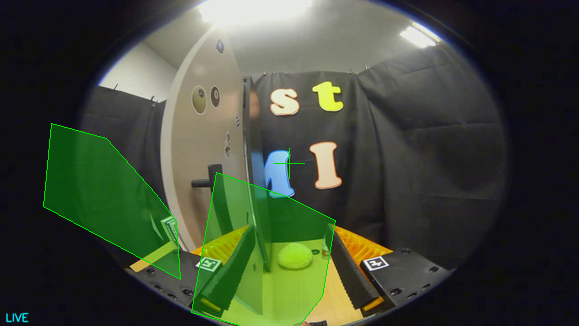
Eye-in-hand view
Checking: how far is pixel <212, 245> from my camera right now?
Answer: 9.5 centimetres
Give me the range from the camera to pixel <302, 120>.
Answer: 79.8 centimetres
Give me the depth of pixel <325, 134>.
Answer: 78.7 centimetres
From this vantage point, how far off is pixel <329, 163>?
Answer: 78.6 centimetres
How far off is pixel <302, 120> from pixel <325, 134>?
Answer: 15.7 centimetres
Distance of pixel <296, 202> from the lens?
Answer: 80.6 centimetres
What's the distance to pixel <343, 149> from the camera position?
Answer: 77.7 centimetres
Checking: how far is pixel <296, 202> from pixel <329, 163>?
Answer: 30.4 centimetres
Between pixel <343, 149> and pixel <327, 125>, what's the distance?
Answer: 18.0 centimetres
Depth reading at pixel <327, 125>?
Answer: 78.4 centimetres
